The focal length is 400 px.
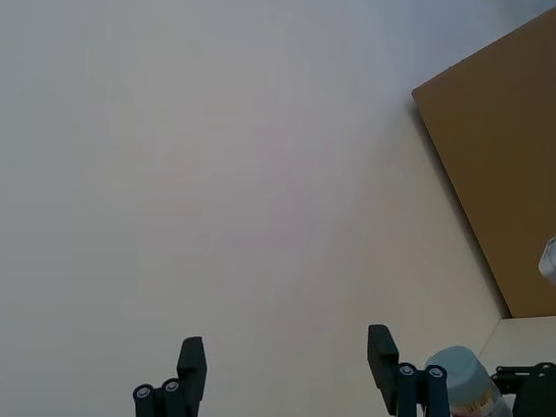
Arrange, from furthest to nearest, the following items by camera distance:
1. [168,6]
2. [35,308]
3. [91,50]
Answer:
[168,6] → [91,50] → [35,308]

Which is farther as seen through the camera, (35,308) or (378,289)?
(378,289)

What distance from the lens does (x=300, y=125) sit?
62.3 cm

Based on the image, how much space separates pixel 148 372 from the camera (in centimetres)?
39.3

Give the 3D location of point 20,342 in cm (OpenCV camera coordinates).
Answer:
(-22.0, 11.5, 33.5)

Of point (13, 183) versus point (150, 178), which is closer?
point (13, 183)

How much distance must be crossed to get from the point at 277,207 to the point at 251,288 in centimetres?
12.1

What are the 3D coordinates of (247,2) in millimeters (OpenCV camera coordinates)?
(-45, -303, 591)

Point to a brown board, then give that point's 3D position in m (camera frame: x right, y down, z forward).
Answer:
[524, 168], at (0.463, -0.076, 0.761)

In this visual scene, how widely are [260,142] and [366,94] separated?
299 millimetres

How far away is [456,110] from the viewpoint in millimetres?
796

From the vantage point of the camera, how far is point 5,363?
32.4cm

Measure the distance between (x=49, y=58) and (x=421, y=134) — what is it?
28.39 inches

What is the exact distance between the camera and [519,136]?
2.445ft

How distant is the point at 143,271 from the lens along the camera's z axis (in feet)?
1.375

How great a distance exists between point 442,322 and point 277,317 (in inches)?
15.33

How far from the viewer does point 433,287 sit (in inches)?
29.77

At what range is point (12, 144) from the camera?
0.366 m
